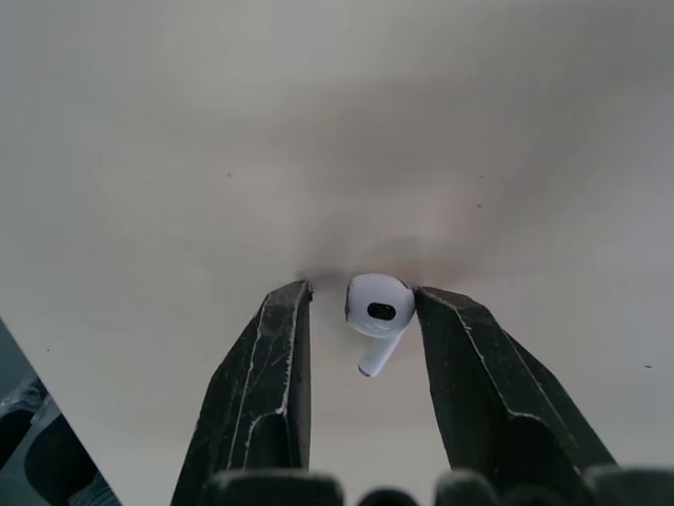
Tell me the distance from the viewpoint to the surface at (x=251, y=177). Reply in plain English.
The depth of the surface at (x=251, y=177) is 91 mm.
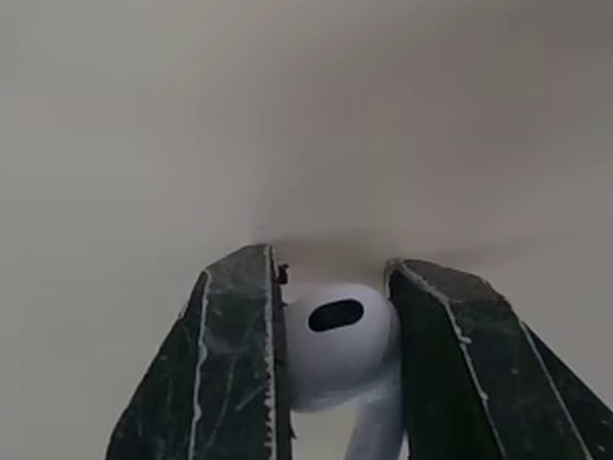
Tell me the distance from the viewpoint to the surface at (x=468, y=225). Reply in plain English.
The depth of the surface at (x=468, y=225) is 106 mm.
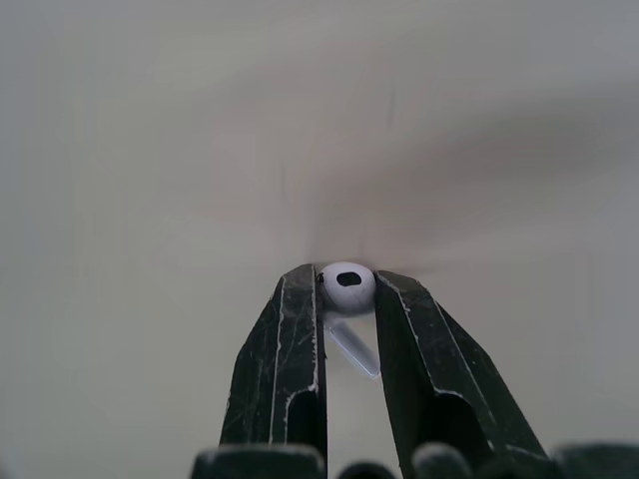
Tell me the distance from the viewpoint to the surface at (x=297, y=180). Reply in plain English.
The depth of the surface at (x=297, y=180) is 98 mm.
